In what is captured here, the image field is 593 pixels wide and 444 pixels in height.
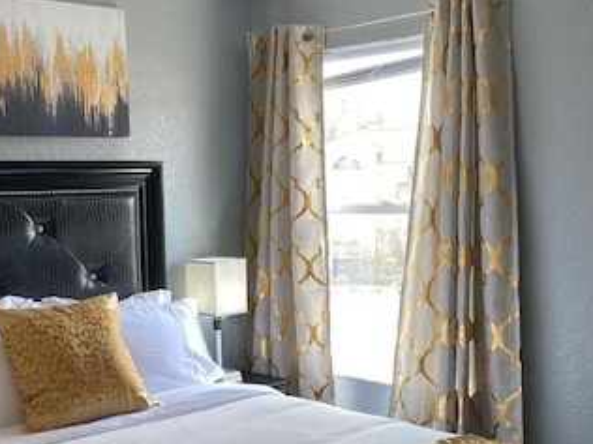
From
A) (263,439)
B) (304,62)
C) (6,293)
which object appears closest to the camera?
(263,439)

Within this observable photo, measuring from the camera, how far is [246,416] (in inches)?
120

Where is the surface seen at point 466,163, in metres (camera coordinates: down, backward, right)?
(-0.21, -3.58, 0.62)

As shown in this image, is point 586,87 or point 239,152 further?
point 239,152

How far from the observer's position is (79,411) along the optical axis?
289 cm

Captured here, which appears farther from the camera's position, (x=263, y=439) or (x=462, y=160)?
(x=462, y=160)

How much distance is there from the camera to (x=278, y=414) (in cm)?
308

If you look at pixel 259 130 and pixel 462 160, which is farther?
pixel 259 130

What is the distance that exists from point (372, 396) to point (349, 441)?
4.53ft

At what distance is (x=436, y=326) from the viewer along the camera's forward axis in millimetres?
3668

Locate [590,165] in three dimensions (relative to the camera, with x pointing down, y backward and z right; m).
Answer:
(-0.19, -3.42, 1.00)

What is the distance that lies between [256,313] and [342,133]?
2.96 feet

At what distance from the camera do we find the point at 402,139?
406 centimetres

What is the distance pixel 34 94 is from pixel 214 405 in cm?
139

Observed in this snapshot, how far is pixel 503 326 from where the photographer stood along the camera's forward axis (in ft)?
11.5

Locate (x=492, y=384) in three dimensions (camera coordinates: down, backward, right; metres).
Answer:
(0.60, -3.52, 0.71)

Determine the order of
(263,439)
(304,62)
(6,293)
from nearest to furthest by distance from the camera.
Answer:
(263,439), (6,293), (304,62)

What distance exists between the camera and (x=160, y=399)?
3.23m

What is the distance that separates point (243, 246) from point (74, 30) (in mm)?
1319

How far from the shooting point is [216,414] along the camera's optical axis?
3073mm

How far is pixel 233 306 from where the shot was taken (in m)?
3.99

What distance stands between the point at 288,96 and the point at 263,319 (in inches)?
39.7

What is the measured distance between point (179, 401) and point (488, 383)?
3.83 ft
